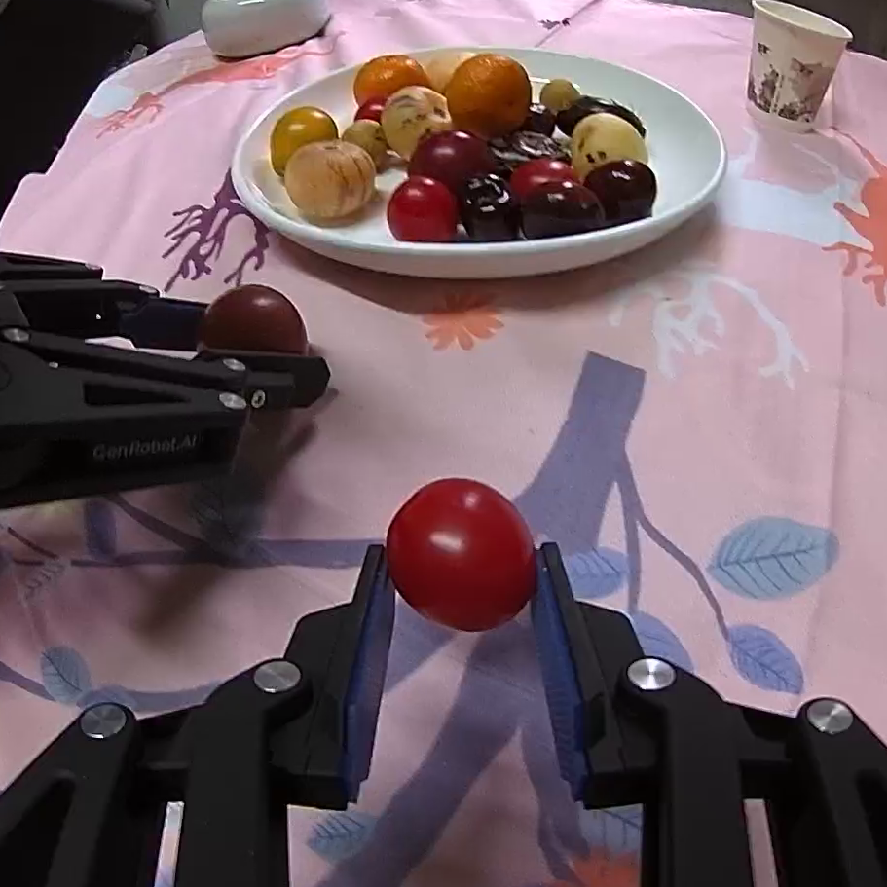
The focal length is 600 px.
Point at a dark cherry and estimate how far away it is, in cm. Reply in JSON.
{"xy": [628, 186], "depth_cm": 22.8}
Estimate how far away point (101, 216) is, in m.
0.32
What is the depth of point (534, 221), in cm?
22.2
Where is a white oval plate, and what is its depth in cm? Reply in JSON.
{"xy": [687, 155], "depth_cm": 27.9}
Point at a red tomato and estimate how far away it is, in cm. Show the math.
Pixel: (461, 546)
Edge pixels: (407, 500), (518, 611)
Apparent span = √((518 - 407)² + (611 - 500)²) = 157 px
Actual span ≈ 3.1 cm
Depth = focal length × actual span / apparent span = 600 × 3.1 / 157 = 11.8 cm
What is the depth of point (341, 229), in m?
0.27
